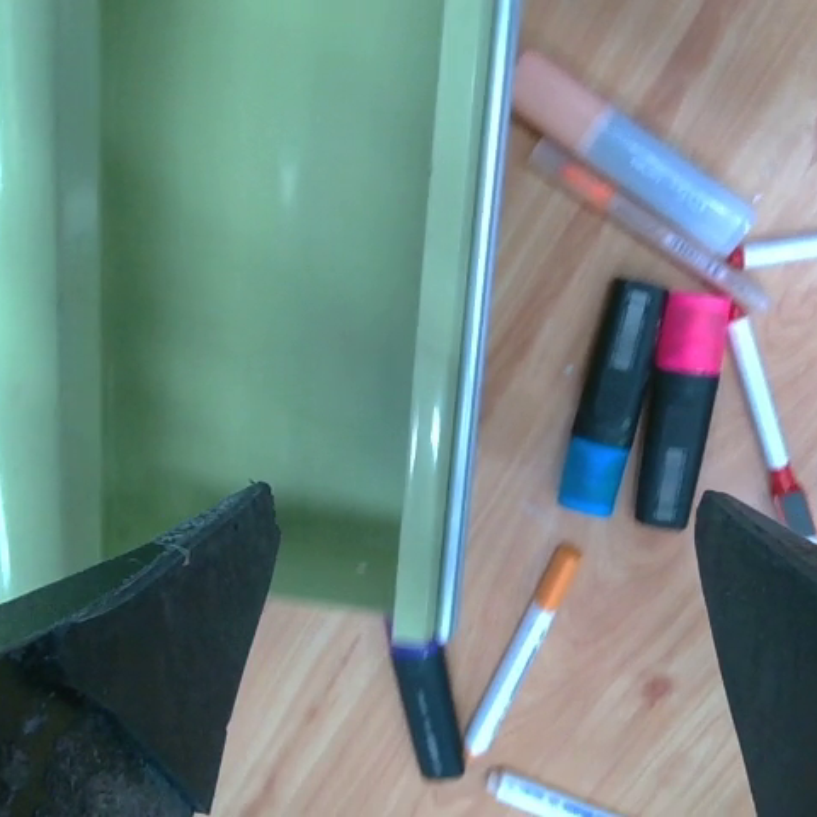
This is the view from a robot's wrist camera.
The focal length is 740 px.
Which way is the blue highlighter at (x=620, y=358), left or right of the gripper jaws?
Right
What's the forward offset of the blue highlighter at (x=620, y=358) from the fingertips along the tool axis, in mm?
138 mm
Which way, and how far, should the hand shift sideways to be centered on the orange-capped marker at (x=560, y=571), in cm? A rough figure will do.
3 cm right
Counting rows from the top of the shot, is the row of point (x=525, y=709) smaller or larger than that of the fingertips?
Larger
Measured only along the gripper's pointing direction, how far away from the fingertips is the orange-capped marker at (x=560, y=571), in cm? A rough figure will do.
8 cm
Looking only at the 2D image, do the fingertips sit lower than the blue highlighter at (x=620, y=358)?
Yes
